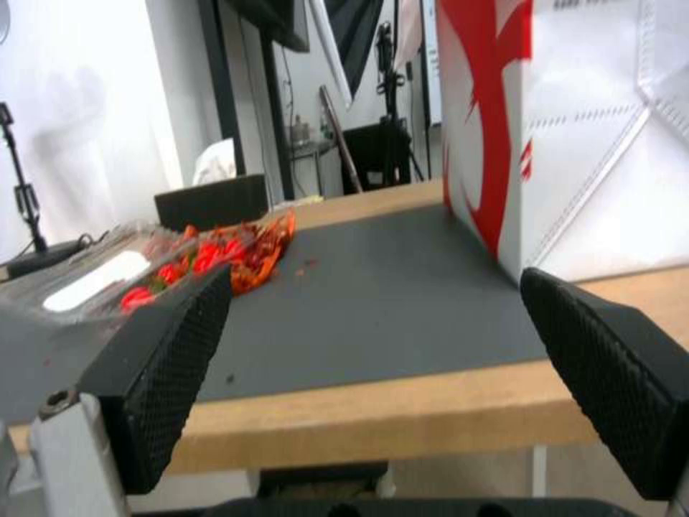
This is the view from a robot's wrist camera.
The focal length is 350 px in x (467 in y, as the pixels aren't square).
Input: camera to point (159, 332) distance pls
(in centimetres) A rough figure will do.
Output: 9 centimetres
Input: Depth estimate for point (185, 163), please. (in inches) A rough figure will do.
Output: 36 inches
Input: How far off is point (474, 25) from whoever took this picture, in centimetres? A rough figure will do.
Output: 30 centimetres
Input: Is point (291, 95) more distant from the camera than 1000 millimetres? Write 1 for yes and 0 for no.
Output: 1
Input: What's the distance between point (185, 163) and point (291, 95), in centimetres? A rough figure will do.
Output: 191 centimetres
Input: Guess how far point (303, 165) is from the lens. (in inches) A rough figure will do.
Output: 75 inches
